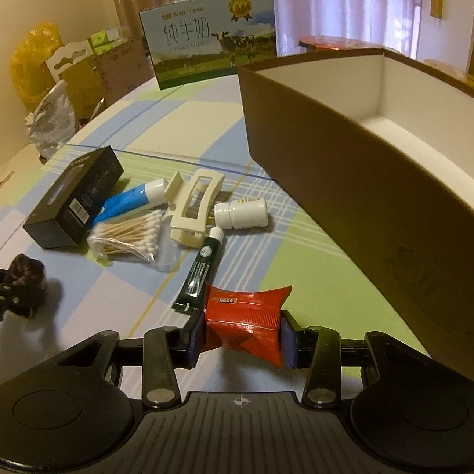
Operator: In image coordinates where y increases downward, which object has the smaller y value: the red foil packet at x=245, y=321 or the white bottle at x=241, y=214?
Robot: the white bottle
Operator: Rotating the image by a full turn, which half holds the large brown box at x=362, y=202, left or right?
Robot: right
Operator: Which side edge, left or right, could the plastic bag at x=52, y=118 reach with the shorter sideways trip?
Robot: left
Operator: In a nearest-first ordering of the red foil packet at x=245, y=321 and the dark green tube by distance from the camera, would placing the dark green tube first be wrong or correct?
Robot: wrong
